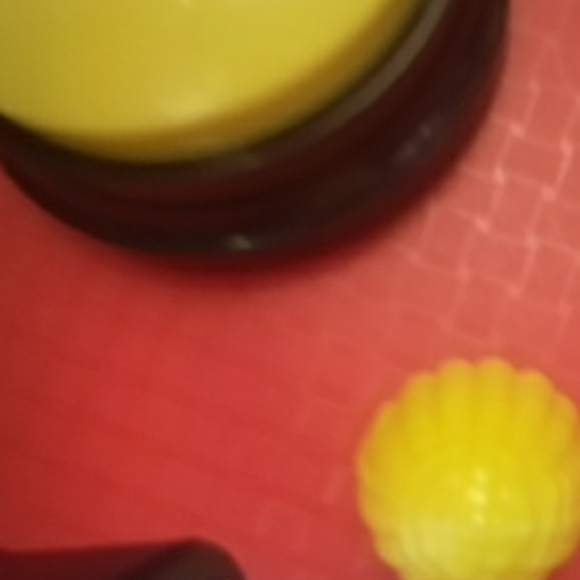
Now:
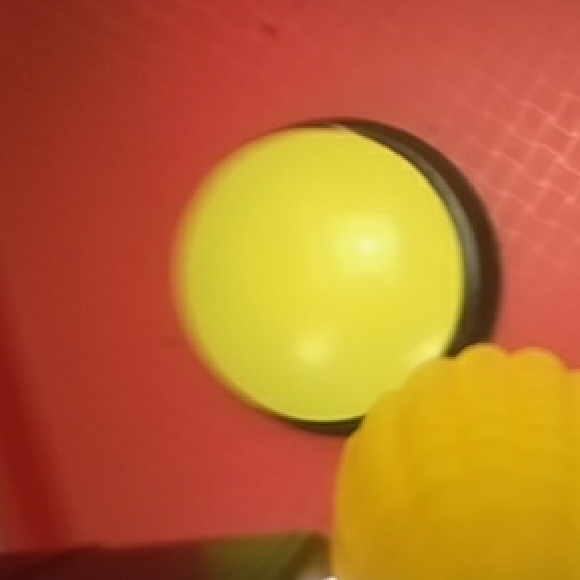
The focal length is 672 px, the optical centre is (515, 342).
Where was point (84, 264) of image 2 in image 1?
out of view
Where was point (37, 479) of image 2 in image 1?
out of view
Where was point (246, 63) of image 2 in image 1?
out of view
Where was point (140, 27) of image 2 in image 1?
out of view
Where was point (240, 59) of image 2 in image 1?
out of view
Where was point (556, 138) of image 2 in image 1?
out of view
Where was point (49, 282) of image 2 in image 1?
out of view
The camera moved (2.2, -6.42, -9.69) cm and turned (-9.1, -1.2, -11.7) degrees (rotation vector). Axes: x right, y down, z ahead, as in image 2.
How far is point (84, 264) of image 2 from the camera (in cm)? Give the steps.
Same point in image 1: out of view, so can't triangulate
Depth by eye ≈ 19.9 cm
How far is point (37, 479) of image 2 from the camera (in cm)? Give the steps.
Same point in image 1: out of view, so can't triangulate
Depth by eye ≈ 20.0 cm
